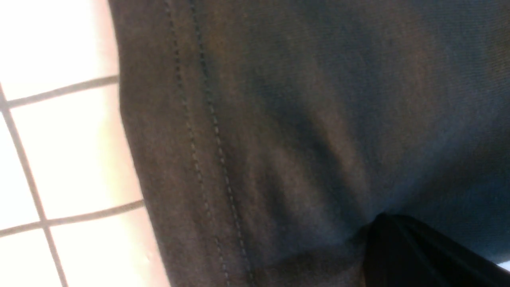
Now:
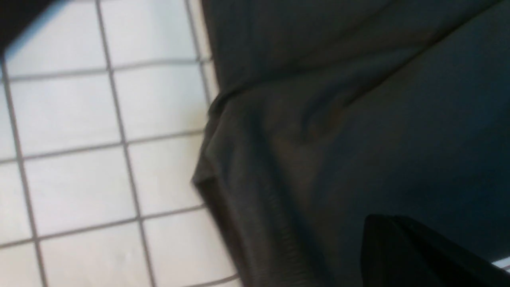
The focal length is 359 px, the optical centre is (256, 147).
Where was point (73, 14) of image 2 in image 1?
out of view
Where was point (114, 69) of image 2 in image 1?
out of view
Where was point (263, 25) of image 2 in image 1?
out of view
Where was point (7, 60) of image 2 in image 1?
out of view
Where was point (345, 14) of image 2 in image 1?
out of view
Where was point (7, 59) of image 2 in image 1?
out of view
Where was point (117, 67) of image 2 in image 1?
out of view
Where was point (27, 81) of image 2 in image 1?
out of view
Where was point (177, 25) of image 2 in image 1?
out of view
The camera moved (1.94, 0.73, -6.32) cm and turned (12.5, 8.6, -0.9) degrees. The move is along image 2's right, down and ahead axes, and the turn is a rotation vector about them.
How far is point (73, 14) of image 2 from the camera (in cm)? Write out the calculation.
In image 1: out of view, so can't triangulate
Estimated depth ≈ 17.0 cm
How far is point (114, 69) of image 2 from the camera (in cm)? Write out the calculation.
In image 1: out of view, so can't triangulate
Estimated depth ≈ 17.3 cm
